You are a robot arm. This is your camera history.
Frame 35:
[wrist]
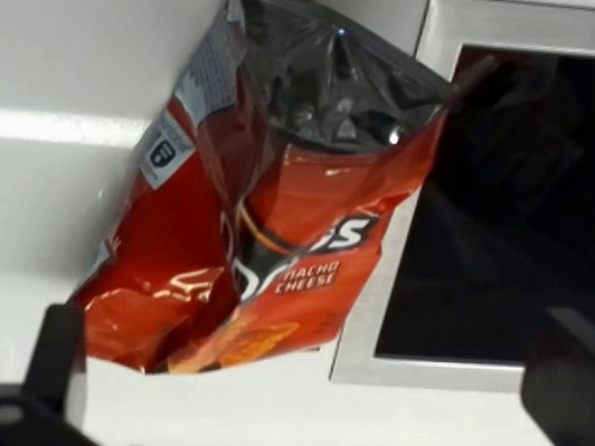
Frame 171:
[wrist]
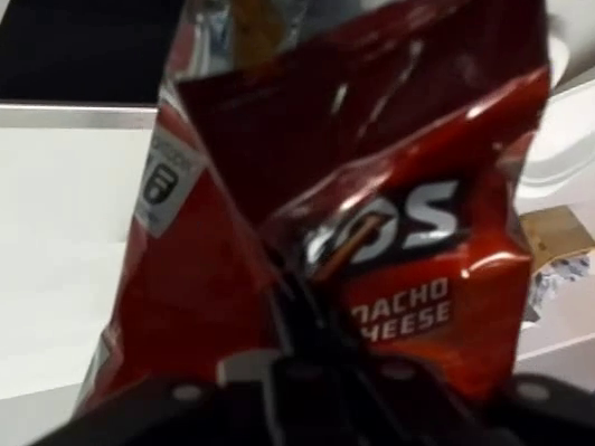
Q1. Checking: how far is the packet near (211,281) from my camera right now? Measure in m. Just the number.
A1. 0.155

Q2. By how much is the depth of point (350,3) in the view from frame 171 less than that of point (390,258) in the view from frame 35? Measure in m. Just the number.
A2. 0.232

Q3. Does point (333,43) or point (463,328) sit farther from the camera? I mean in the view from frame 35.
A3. point (463,328)

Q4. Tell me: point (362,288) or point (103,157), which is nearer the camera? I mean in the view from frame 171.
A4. point (362,288)

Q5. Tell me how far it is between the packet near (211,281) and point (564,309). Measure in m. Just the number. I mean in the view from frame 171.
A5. 1.095

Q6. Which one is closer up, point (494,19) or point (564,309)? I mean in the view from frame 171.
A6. point (494,19)

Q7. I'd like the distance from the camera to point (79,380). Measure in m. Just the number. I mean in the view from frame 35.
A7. 0.136

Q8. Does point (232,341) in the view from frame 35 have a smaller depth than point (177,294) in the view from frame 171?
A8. Nope.

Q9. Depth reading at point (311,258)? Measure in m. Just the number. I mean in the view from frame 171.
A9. 0.153

